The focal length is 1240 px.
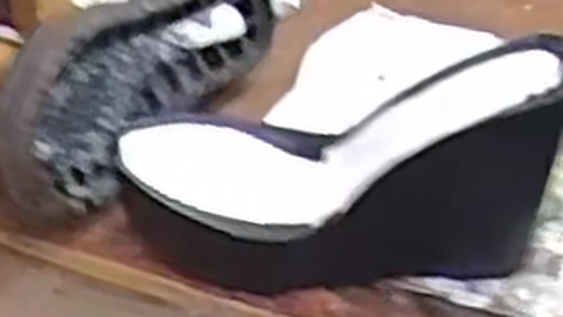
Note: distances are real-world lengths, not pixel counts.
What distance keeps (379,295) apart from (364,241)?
0.122 feet

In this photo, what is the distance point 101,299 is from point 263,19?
25.0 centimetres

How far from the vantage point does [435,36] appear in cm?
87.3

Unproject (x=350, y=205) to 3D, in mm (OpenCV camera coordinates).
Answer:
(36, 24, 639)

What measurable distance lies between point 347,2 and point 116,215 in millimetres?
309

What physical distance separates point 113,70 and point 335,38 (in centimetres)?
18.6

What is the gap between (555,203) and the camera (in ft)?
2.357

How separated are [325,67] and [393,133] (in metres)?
0.236

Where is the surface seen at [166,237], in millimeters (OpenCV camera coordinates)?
(-64, 45, 709)

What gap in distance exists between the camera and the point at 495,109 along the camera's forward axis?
0.589 m

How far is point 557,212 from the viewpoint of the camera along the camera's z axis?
71.5 centimetres

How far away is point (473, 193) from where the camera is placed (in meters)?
0.675

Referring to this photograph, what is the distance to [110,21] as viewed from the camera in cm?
72.4

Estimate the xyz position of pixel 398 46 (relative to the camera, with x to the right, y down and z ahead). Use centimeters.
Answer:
(8.2, -7.8, 86.3)

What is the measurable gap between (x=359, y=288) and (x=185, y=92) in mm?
187

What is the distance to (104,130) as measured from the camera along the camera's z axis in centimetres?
73.0

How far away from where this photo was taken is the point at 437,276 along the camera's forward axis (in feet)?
2.202

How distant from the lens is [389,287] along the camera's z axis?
0.668 meters
